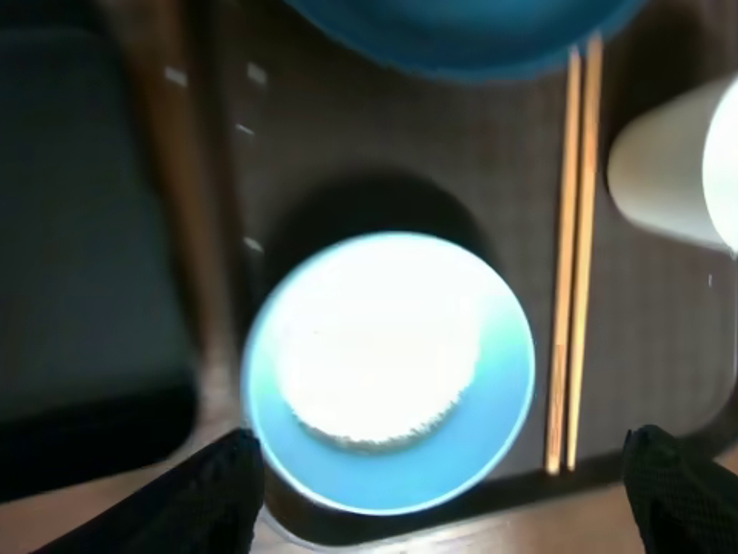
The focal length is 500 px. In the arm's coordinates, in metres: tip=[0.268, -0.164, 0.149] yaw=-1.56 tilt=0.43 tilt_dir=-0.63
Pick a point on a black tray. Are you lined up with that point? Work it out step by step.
Black tray: at (332, 120)
Spot straight below the gripper: (355, 314)
Offset right in the image ≈ -0.009 m
Offset up in the image ≈ 0.090 m
Image right, in the arm's axes = (cos(yaw), sin(yaw)) = (cos(-1.56), sin(-1.56)) = (0.011, -1.000)
Image up, in the arm's axes = (-sin(yaw), cos(yaw)) = (1.000, 0.011)
Move = offset right × image right + offset up × image up = -0.009 × (0.011, -1.000) + 0.090 × (1.000, 0.011) = (0.090, 0.010) m
Target = tip + move = (0.268, -0.164) + (0.090, 0.010) = (0.358, -0.154) m
Distance to move = √(0.090² + 0.010²) = 0.091 m
Lined up (within 0.02 m)? 0.091 ≥ 0.02, so no
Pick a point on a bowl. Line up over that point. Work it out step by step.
Bowl: at (394, 482)
Spot straight below the gripper: (355, 314)
Offset right in the image ≈ 0.015 m
Offset up in the image ≈ -0.076 m
Image right, in the arm's axes = (cos(yaw), sin(yaw)) = (cos(-1.56), sin(-1.56)) = (0.011, -1.000)
Image up, in the arm's axes = (-sin(yaw), cos(yaw)) = (1.000, 0.011)
Move = offset right × image right + offset up × image up = 0.015 × (0.011, -1.000) + (-0.076) × (1.000, 0.011) = (-0.076, -0.016) m
Target = tip + move = (0.268, -0.164) + (-0.076, -0.016) = (0.192, -0.180) m
Distance to move = √((-0.076)² + (-0.016)²) = 0.078 m
Lined up to begin with (within 0.02 m)? 0.078 ≥ 0.02, so no
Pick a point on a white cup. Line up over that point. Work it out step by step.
White cup: at (735, 162)
Spot straight below the gripper: (355, 314)
Offset right in the image ≈ 0.135 m
Offset up in the image ≈ 0.068 m
Image right, in the arm's axes = (cos(yaw), sin(yaw)) = (cos(-1.56), sin(-1.56)) = (0.011, -1.000)
Image up, in the arm's axes = (-sin(yaw), cos(yaw)) = (1.000, 0.011)
Move = offset right × image right + offset up × image up = 0.135 × (0.011, -1.000) + 0.068 × (1.000, 0.011) = (0.069, -0.134) m
Target = tip + move = (0.268, -0.164) + (0.069, -0.134) = (0.337, -0.298) m
Distance to move = √(0.069² + (-0.134)²) = 0.151 m
Lined up to begin with (within 0.02 m)? 0.151 ≥ 0.02, so no
